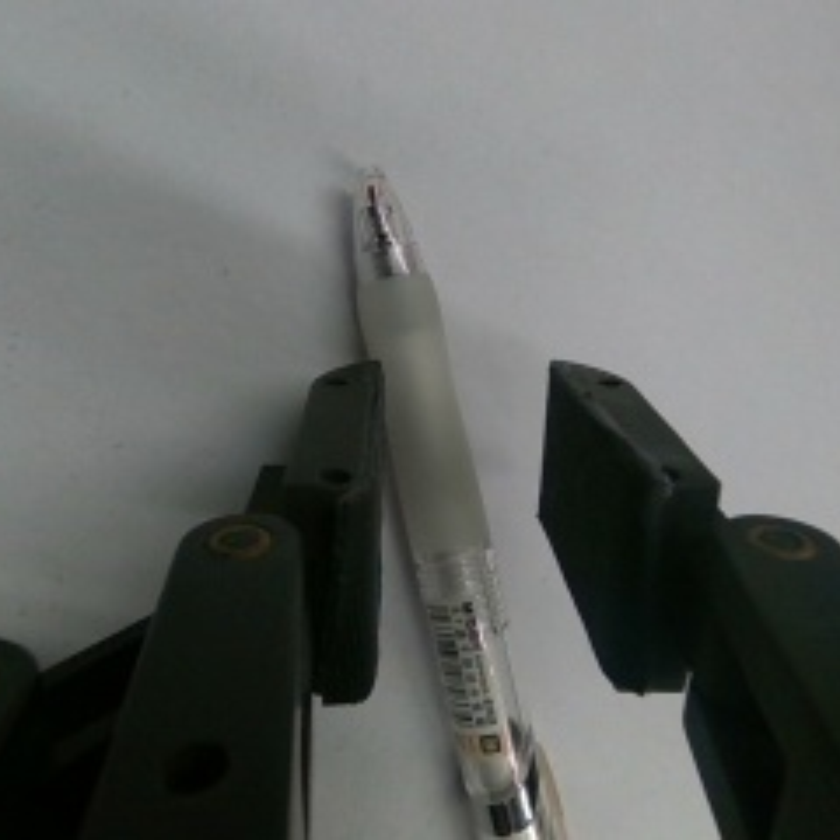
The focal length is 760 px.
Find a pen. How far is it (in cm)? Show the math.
Pixel: (509, 778)
Endpoints: (403, 518), (481, 499)
Size in pixels = √((481 - 403)² + (518 - 499)²) = 80 px
True size ≈ 1.1 cm
Depth = focal length · true size / size in pixels = 760 · 1.1 / 80 = 10.5 cm
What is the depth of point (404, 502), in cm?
10.2
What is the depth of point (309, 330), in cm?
11.3
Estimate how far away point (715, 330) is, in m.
0.15
